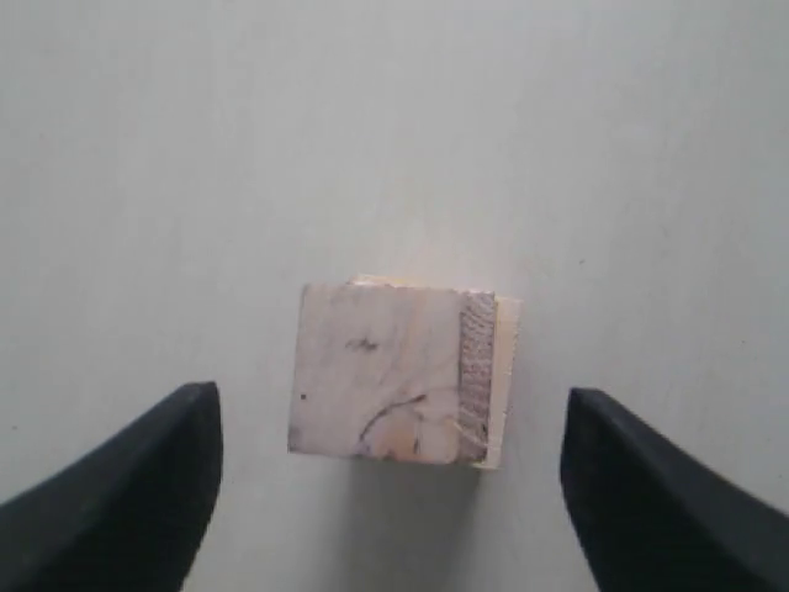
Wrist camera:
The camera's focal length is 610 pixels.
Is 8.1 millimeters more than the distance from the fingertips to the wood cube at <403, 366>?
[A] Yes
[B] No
B
